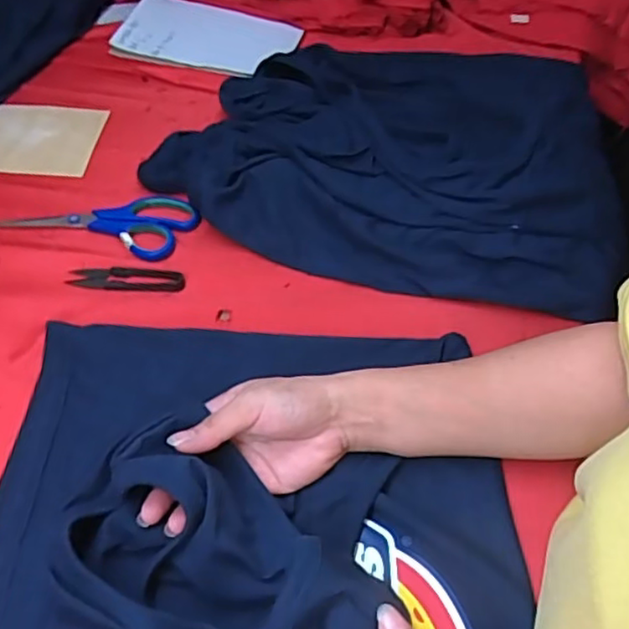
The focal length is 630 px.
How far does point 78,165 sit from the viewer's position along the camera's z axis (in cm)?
65.0

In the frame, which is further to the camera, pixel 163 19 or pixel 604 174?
pixel 163 19

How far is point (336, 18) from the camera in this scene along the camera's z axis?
2.514 ft

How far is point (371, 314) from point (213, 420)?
0.180m

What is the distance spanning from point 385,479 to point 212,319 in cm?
19.8

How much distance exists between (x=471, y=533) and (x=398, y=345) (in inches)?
6.24

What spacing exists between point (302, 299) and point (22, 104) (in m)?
0.416

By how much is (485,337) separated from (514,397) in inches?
4.54

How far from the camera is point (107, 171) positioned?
0.652 m

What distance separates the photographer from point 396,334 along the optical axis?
52.3 centimetres

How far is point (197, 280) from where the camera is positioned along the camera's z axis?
0.558 metres

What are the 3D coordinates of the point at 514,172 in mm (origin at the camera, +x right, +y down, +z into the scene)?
(185, -131, 575)

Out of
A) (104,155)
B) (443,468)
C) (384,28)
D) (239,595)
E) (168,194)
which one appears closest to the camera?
(239,595)

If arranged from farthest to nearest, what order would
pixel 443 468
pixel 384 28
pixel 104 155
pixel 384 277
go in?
pixel 384 28 > pixel 104 155 > pixel 384 277 > pixel 443 468

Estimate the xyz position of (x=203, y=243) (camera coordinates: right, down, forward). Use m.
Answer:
(-0.099, -0.065, 0.585)

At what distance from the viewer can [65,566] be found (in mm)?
381

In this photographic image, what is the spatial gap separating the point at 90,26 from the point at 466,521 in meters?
0.720

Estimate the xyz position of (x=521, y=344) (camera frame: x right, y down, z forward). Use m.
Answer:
(0.141, 0.020, 0.423)

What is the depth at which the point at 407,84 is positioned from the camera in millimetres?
688

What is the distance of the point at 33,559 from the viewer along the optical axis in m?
0.411

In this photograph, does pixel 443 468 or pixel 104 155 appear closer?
pixel 443 468

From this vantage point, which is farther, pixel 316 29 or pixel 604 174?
pixel 316 29

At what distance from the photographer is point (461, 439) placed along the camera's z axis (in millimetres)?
423
